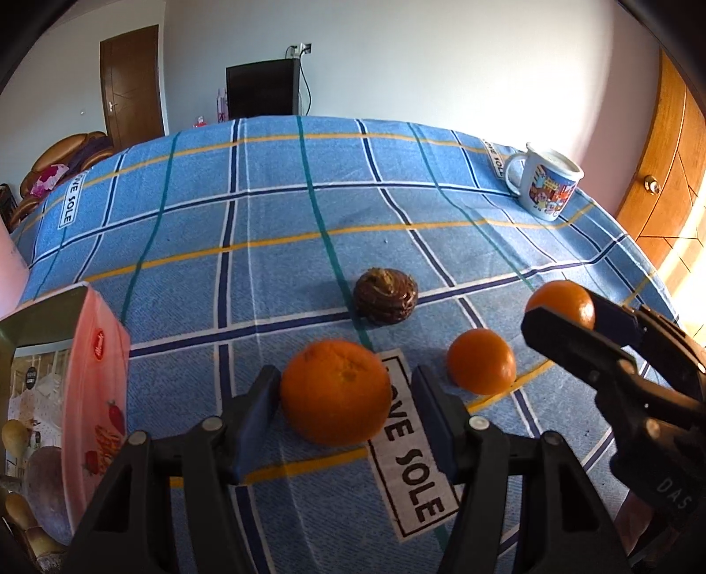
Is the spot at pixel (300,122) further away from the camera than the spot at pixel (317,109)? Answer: No
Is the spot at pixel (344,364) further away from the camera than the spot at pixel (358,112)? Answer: No
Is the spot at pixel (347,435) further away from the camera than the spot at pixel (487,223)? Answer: No
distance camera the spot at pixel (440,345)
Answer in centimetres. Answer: Around 15.1 cm
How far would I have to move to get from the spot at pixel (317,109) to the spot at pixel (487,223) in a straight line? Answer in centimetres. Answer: Around 147.2 cm
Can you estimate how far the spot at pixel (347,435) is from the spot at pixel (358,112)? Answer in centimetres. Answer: Around 146.9 cm
